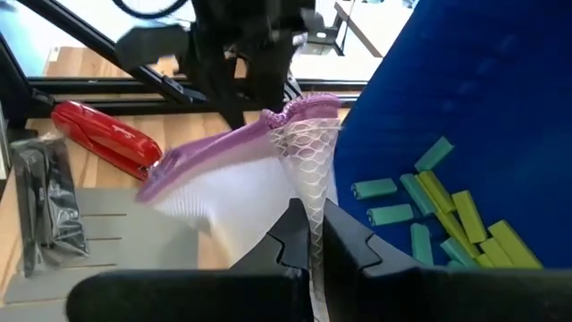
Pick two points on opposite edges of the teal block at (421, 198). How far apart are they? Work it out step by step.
Physical size ≈ 7.4 cm
Endpoints: (404, 174), (431, 213)
Size in pixels = √((431 − 404)² + (213 − 174)²) = 47 px
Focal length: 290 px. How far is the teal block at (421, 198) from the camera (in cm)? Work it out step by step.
Depth = focal length × physical size / size in pixels = 290 × 7.4 / 47 = 45.7 cm
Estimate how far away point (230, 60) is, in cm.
23.8
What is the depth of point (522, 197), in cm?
37.6
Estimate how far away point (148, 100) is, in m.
0.47
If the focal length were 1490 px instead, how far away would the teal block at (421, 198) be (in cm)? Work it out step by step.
Depth = focal length × physical size / size in pixels = 1490 × 7.4 / 47 = 234.6 cm
